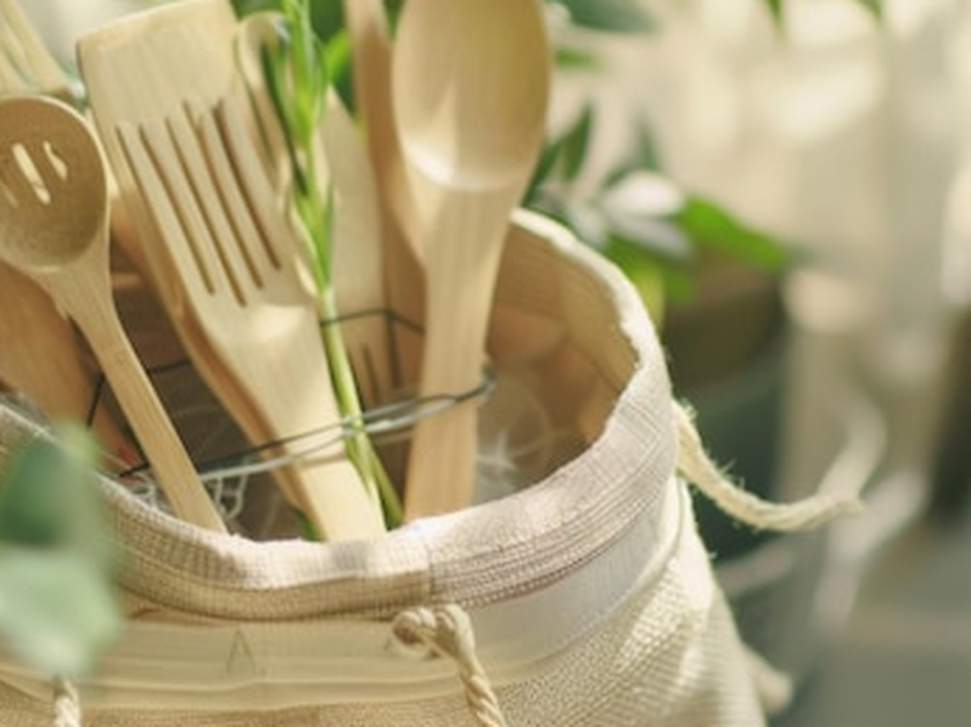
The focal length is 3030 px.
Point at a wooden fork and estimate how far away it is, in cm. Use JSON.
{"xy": [225, 245], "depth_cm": 109.7}
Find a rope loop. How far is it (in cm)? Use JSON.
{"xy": [750, 501], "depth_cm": 114.5}
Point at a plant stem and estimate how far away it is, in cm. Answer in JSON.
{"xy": [304, 155], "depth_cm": 112.0}
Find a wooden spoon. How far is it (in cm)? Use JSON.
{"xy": [467, 178], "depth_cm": 113.1}
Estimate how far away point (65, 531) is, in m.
0.815
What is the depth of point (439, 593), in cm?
98.2
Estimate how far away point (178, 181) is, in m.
1.083
